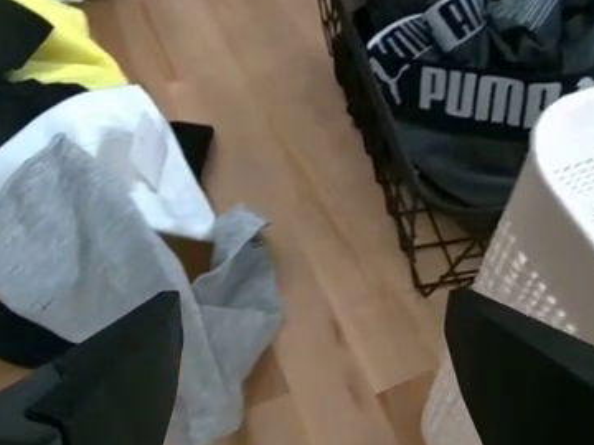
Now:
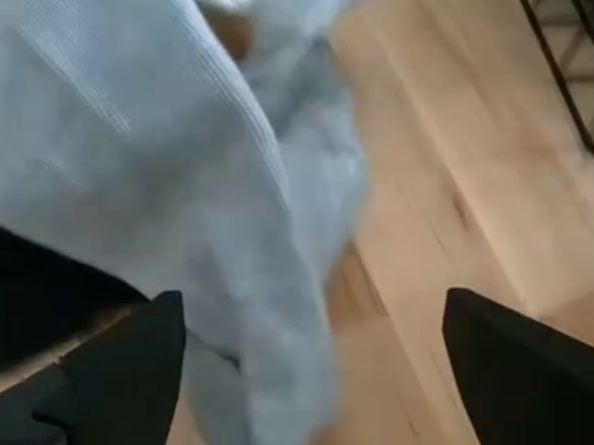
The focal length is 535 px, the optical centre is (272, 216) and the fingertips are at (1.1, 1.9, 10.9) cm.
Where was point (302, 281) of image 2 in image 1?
[211, 370]
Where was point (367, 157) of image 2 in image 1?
[284, 304]
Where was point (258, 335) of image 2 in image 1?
[192, 395]
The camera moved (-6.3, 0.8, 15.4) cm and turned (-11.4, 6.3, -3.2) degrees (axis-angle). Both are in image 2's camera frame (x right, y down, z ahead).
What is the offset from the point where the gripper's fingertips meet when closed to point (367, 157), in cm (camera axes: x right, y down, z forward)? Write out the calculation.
Match in image 1: (284, 304)
Lens distortion: small
With the camera's turn undone = (284, 304) rotated by (11.4, -6.3, 3.2) degrees = (223, 196)
Shift in x = 223 - 367 = -144 px
Pixels from centre = 223 - 272 = -49 px
Depth = (focal length · move right - pixels from centre · move ahead) / shift = (535 · (-6.3) - (-49) · 15.4) / (-144) = (-3370.5 - (-754.6)) / (-144) = -2615.9 / (-144) = 18.2 cm
Right of the camera = (x - centre x) · depth / focal length = (367 - 272) · 18.2 / 535 = 3.2 cm
Down from the camera = (y - centre y) · depth / focal length = (157 - 216) · 18.2 / 535 = -2.0 cm
Offset = (right, down, depth) - fingertips = (3.2, -2.0, 18.2) - (1.1, 1.9, 10.9) = (2.1, -3.9, 7.3) cm
Between the fingers? no
